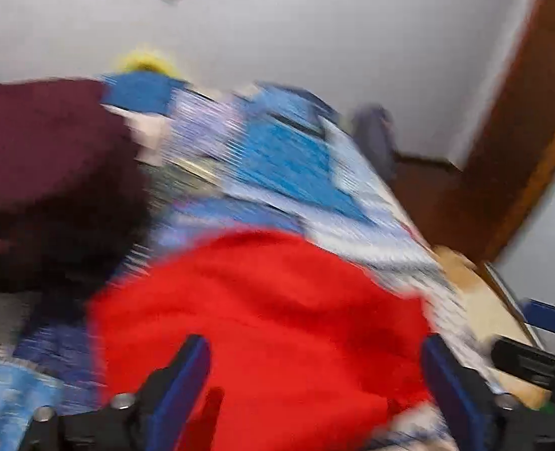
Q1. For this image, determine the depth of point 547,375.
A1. 8.7 cm

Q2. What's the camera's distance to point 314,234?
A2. 42.7 cm

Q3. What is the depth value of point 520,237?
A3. 99.0 cm

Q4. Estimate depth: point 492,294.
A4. 41.9 cm

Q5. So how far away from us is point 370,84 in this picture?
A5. 152.2 cm

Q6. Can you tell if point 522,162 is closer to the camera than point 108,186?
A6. No

